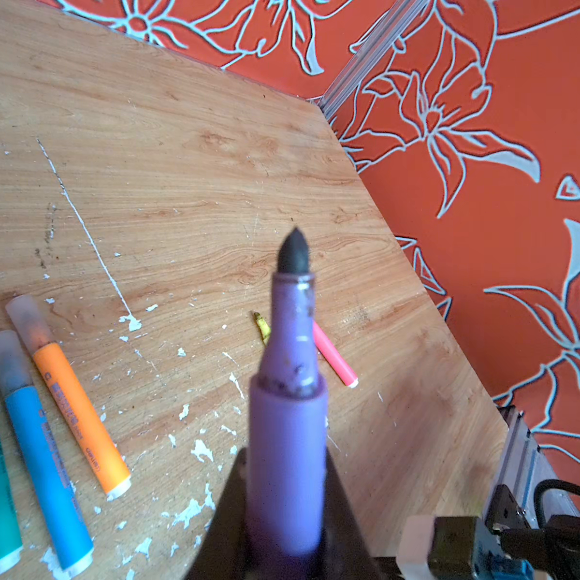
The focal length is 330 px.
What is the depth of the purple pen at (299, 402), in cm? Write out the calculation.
Actual size ≈ 1.4 cm
Endpoints: (249, 401), (327, 404)
Size in pixels = √((327 - 249)² + (404 - 401)²) = 78 px
Distance from the camera = focal length · actual size / size in pixels = 330 · 1.4 / 78 = 5.9 cm
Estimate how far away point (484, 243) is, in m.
0.627
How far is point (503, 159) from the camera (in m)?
0.587
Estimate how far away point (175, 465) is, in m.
0.232
